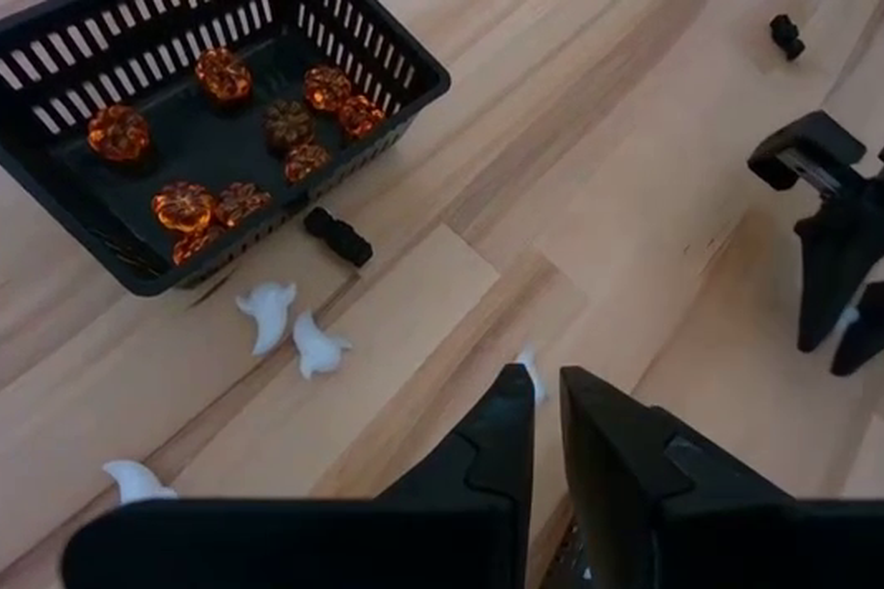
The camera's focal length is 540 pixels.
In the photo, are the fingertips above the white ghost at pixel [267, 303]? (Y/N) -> N.
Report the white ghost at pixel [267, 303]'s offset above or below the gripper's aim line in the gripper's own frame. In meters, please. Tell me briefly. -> Go 0.025 metres down.
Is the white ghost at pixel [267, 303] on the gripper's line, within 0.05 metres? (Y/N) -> N
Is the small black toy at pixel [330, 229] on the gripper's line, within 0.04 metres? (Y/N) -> N
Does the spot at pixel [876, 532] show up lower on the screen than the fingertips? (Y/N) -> Y.
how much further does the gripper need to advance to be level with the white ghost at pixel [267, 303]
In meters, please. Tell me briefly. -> That'd be 0.123 metres.
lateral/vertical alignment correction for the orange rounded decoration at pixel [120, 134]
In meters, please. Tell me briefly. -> 0.181 metres left and 0.045 metres up.
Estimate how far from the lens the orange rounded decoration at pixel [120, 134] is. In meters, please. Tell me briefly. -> Its depth is about 0.232 metres.
